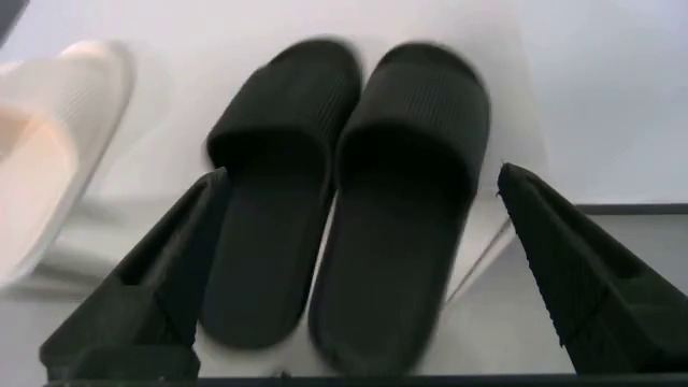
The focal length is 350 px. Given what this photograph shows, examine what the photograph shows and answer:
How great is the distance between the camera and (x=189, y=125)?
321 millimetres

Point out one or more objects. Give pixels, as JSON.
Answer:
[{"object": "black slippers", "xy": [355, 247]}]

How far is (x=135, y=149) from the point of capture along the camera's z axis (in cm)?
33.6

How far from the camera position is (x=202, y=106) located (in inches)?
12.80
